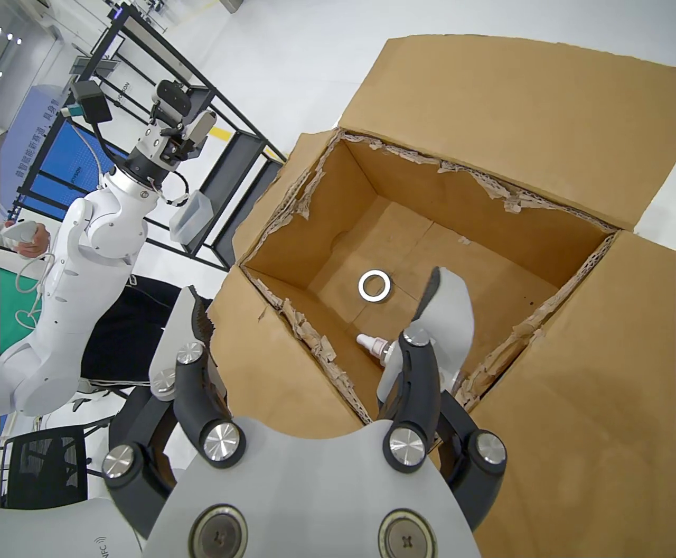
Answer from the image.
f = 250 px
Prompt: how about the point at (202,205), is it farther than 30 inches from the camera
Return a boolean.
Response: True

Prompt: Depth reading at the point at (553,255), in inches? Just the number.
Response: 9.3

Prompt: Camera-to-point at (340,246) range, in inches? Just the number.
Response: 18.4

